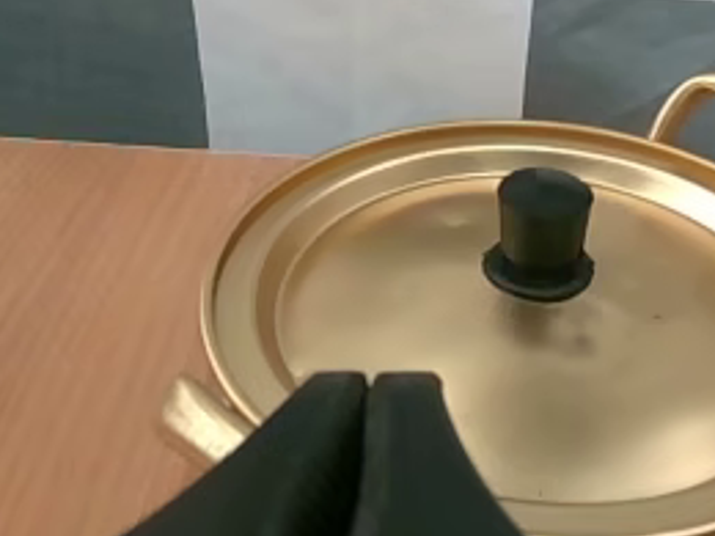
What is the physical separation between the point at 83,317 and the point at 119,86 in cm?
19.2

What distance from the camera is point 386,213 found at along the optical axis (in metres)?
0.308

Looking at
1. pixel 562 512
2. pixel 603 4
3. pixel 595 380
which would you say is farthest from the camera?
pixel 603 4

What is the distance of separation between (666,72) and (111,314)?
0.800 ft

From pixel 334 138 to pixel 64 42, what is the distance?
0.468ft

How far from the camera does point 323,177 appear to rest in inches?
12.36

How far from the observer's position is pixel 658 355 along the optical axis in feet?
0.813

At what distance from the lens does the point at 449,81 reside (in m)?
0.458

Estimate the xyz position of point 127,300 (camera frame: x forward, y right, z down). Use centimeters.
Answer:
(38.5, -7.8, 1.0)

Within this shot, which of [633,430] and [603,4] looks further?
[603,4]

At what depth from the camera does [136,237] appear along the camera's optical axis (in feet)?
1.362

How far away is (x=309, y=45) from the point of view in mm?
476

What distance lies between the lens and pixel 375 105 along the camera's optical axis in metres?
0.482

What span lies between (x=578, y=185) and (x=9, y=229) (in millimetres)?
244

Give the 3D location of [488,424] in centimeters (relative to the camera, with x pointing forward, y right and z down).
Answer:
(23.3, 2.8, 3.3)

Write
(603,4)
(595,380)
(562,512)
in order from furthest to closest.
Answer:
1. (603,4)
2. (595,380)
3. (562,512)

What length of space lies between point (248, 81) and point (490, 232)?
24.0cm

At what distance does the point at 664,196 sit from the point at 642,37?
5.69 inches

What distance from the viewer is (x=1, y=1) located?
0.532 meters

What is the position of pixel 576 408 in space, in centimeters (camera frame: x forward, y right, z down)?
(23.6, 4.8, 3.1)

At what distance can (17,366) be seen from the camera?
0.357 metres

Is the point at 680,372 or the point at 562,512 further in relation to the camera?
the point at 680,372

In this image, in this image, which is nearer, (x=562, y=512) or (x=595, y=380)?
(x=562, y=512)
